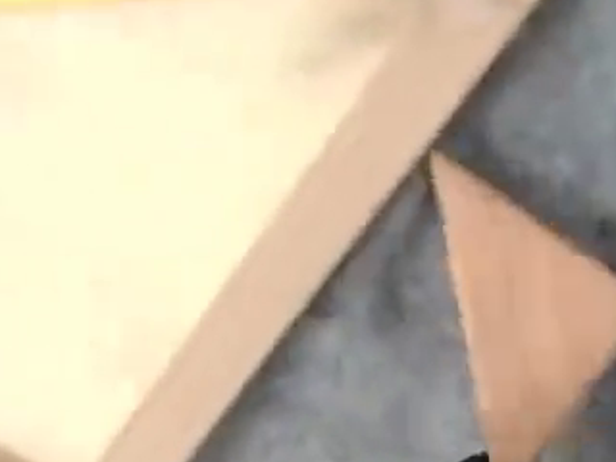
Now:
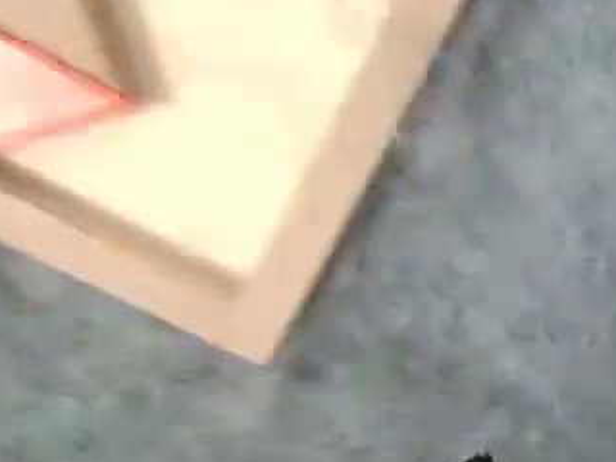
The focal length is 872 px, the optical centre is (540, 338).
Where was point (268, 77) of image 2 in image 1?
[112, 280]
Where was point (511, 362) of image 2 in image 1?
out of view
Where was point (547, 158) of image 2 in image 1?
[454, 410]
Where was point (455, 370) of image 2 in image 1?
out of view
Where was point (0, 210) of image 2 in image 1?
out of view
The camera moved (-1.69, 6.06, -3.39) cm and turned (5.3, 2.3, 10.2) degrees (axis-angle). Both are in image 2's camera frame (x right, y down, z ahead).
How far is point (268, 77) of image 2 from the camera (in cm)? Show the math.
Match in image 1: (112, 280)
Lens distortion: small
Corrected for the turn = (112, 280) rotated by (-5.3, -2.3, -10.2) degrees = (70, 442)
Shift in y = 442 - 77 = 365 px
Pixels from centre = 442 - 338 = 104 px
Depth = (focal length · move down - pixels from centre · move ahead) / shift = (872 · 6.06 - 104 · (-3.39)) / 365 = (5284.32 - (-352.56)) / 365 = 5636.88 / 365 = 15.4 cm
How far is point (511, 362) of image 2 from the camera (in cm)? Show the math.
Match in image 1: out of view, so can't triangulate
Depth ≈ 18.1 cm
